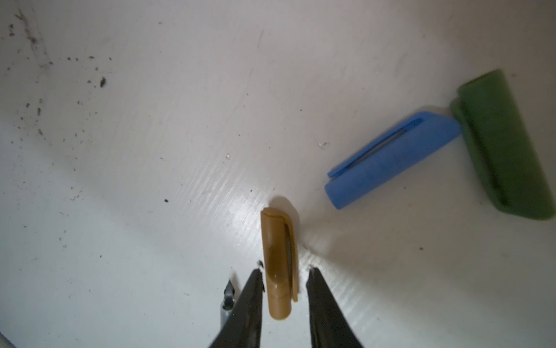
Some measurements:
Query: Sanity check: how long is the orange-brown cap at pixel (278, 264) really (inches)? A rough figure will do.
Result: around 2in
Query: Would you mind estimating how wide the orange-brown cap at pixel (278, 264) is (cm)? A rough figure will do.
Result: around 2cm
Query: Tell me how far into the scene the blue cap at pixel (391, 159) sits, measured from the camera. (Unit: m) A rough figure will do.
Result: around 0.08m
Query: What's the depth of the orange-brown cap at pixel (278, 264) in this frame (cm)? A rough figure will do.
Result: around 10cm
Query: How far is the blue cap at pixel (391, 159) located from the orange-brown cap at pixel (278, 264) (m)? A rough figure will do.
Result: around 0.07m
